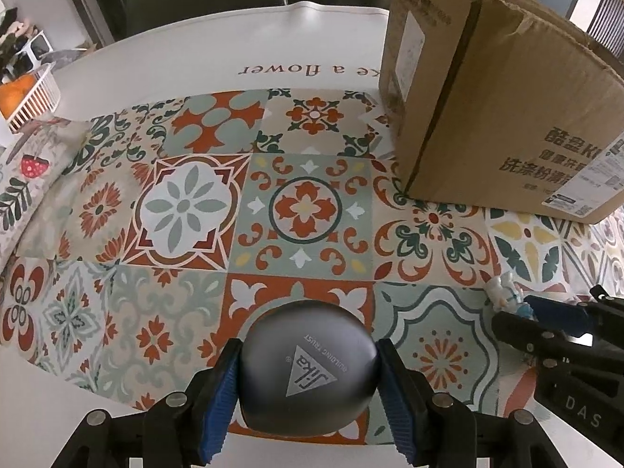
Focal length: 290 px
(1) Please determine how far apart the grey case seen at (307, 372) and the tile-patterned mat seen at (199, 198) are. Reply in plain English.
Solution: Measured in 3D, the distance from the grey case seen at (307, 372) to the tile-patterned mat seen at (199, 198) is 16.4 cm.
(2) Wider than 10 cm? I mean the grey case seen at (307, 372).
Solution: no
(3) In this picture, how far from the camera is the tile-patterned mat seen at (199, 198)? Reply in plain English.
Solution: The camera sees the tile-patterned mat seen at (199, 198) at a depth of 20.6 cm.
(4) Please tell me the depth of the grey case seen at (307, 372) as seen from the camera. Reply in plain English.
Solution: The estimated depth of the grey case seen at (307, 372) from the camera is 9.9 cm.
